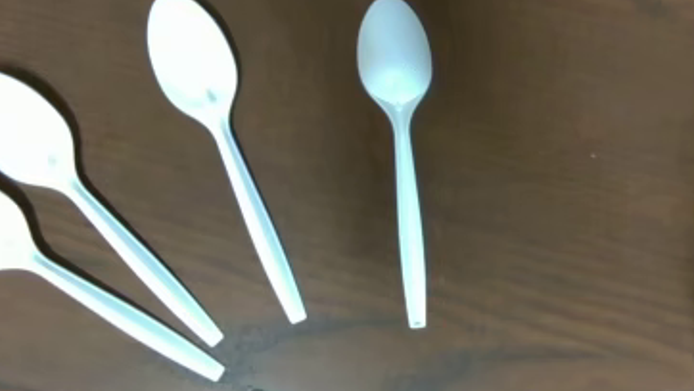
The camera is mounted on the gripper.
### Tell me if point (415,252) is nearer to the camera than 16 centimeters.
No.

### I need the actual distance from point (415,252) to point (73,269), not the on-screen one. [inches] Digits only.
6.4

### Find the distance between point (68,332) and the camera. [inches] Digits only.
11.8

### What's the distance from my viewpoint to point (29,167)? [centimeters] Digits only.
30.5

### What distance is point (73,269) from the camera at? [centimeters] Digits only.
30.4

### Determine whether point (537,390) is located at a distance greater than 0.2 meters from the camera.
Yes.

